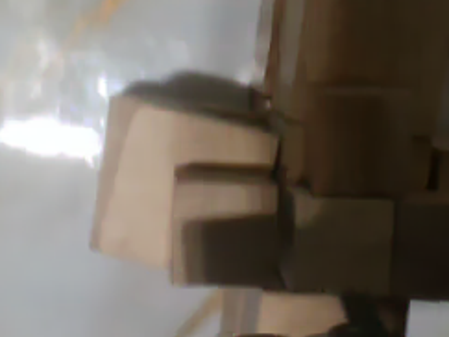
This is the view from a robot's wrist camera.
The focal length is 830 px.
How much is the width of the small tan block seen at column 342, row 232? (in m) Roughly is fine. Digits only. 0.03
